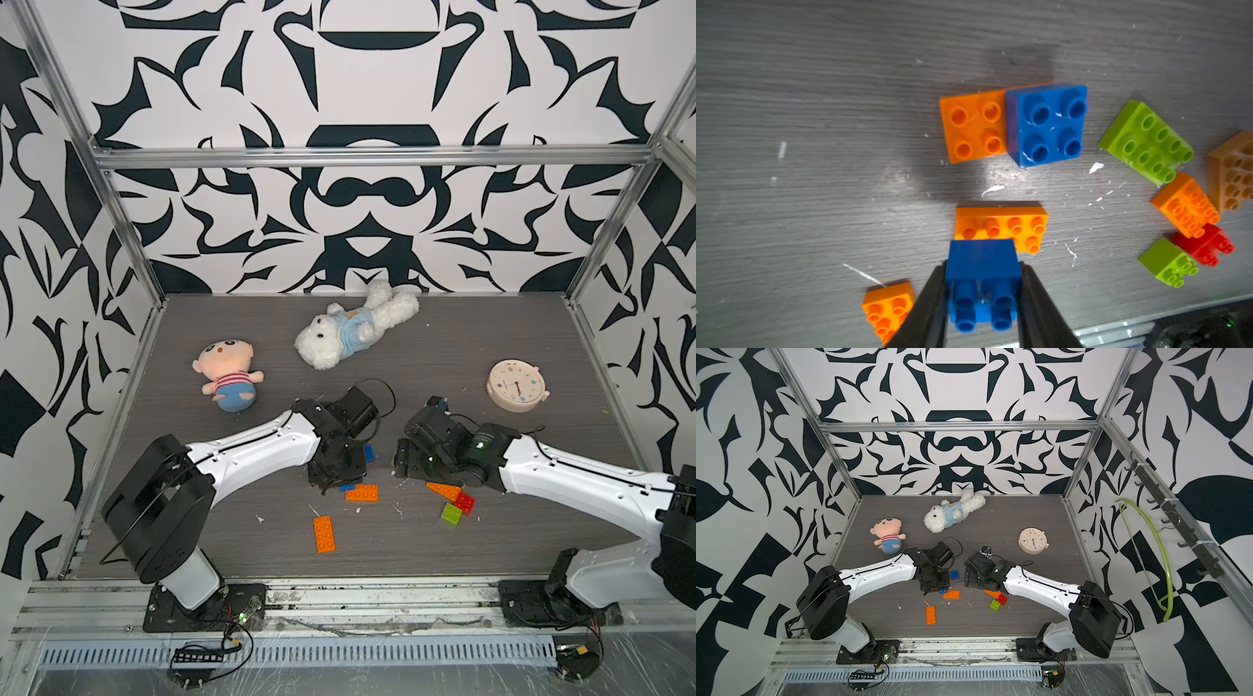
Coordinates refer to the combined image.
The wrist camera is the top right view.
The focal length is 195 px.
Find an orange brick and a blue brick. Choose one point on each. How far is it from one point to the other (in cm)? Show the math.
Orange brick: pixel (1000, 225), depth ~ 12.4 cm
Blue brick: pixel (982, 255), depth ~ 7.9 cm
Offset across the image ~ 1.3 cm
Depth offset = 12.4 - 7.9 = 4.5 cm
Straight-line distance = sqrt(offset across the image**2 + depth offset**2) = sqrt(1.3**2 + 4.5**2) = 4.7 cm
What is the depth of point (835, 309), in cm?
13.8
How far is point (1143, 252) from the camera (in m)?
0.188
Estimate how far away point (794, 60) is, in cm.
8.1
